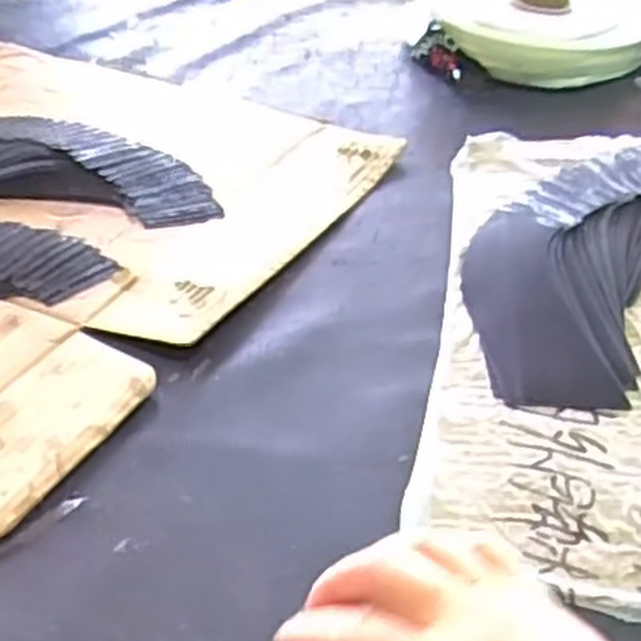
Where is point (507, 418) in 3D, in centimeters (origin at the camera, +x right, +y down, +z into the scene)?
(8.9, 4.7, 43.3)

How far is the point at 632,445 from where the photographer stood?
1.365 feet

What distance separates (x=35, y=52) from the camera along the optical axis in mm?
811

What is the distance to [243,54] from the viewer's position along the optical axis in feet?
2.589

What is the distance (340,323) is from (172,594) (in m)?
0.188

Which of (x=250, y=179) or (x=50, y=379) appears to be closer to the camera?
(x=50, y=379)

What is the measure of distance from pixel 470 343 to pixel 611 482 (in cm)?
10.9

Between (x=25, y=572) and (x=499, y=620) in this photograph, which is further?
(x=25, y=572)

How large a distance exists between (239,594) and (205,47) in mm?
563

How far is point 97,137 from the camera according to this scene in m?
0.661

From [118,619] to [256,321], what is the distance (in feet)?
0.642

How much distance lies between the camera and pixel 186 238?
57.2cm

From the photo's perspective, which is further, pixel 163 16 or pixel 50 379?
pixel 163 16

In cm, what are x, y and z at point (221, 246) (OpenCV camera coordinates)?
(-6.0, -4.5, 55.8)

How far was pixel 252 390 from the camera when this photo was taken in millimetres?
465

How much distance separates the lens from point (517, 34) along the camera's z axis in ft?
2.320

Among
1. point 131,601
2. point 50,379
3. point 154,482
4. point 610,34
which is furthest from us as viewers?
point 610,34

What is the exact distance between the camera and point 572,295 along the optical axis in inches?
19.06

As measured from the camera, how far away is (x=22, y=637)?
14.14 inches

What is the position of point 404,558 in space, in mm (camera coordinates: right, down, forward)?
(26, 73, 278)

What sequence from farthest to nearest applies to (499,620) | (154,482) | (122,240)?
(122,240)
(154,482)
(499,620)

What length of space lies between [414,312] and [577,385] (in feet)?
0.330

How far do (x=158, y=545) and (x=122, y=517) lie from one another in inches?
0.98
